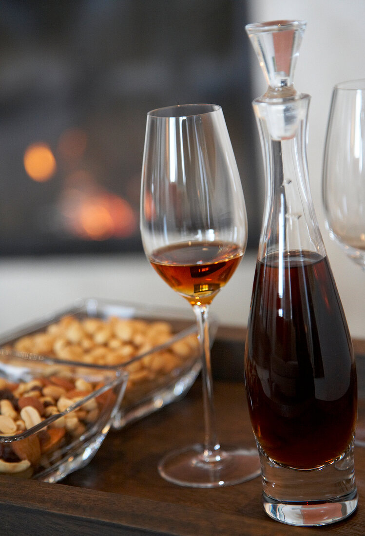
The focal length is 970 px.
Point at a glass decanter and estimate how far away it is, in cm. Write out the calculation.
Pixel: (297, 316)
Edges: (275, 24), (312, 523)
Size in pixels = √((312 - 275)² + (523 - 24)²) = 500 px
Actual size ≈ 29.2 cm
Distance = focal length · actual size / size in pixels = 970 · 29.2 / 500 = 56.6 cm
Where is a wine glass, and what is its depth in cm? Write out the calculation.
Pixel: (197, 254)
Edges: (186, 106), (210, 487)
Size in pixels = √((210 - 186)² + (487 - 106)²) = 382 px
Actual size ≈ 25.5 cm
Distance = focal length · actual size / size in pixels = 970 · 25.5 / 382 = 64.8 cm
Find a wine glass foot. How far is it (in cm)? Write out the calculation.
Pixel: (210, 466)
Edges: (158, 468), (259, 465)
Size in pixels = √((259 - 158)² + (468 - 465)²) = 101 px
Actual size ≈ 7.0 cm
Distance = focal length · actual size / size in pixels = 970 · 7.0 / 101 = 67.2 cm
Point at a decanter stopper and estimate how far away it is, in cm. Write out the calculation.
Pixel: (278, 53)
Edges: (275, 20), (280, 98)
Size in pixels = √((280 - 275)² + (98 - 20)²) = 78 px
Actual size ≈ 4.4 cm
Distance = focal length · actual size / size in pixels = 970 · 4.4 / 78 = 54.7 cm
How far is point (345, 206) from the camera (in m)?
0.643
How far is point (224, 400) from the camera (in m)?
0.775
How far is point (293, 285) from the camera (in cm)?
56.6
